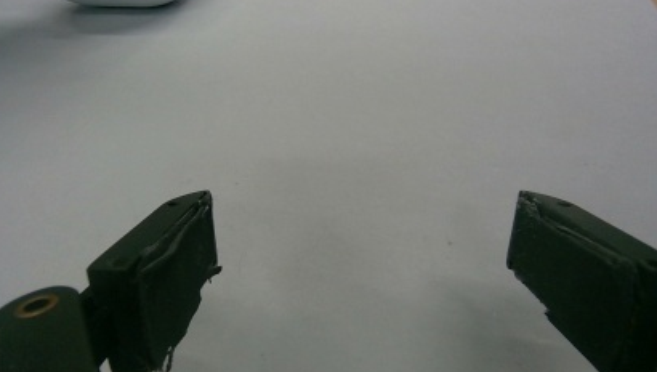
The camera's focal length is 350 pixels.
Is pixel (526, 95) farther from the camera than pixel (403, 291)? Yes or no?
yes
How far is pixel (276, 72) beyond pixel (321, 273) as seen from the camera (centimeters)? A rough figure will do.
8 centimeters.
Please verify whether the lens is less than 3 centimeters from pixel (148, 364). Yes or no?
no
